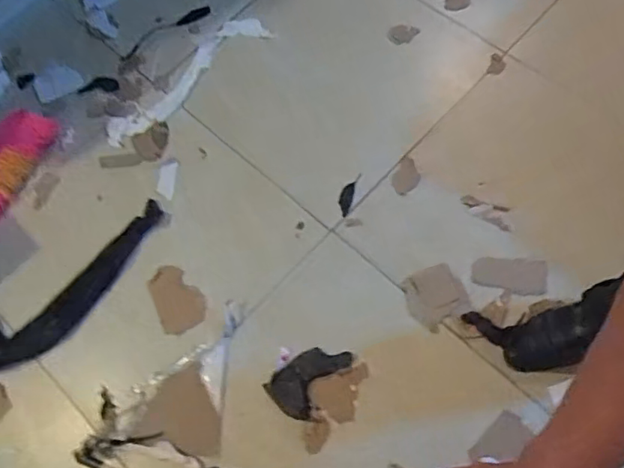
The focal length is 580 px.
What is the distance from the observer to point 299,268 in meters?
1.19

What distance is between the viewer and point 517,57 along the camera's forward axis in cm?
134.4

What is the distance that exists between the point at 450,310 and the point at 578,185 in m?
0.39

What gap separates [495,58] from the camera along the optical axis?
1352mm

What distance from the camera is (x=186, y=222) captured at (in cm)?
129.3

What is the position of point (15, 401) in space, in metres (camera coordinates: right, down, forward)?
(-0.600, 0.340, 1.208)

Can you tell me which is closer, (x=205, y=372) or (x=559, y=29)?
(x=205, y=372)

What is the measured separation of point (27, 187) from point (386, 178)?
826 mm

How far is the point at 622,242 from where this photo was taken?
1102 mm

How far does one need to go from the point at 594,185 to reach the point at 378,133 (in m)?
0.48

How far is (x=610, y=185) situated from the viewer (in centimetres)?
115.5

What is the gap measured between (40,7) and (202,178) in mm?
608

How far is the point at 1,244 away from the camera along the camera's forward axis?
1.35 meters

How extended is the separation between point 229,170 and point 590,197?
78.5 centimetres

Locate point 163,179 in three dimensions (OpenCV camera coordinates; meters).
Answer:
(-0.329, -0.121, 1.301)

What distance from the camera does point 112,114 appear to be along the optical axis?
1409mm

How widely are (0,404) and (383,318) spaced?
0.80 meters

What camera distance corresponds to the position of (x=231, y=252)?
124.6 centimetres

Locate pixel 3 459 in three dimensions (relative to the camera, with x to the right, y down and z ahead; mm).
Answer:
(-601, 440, 1165)

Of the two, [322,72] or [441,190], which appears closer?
[441,190]
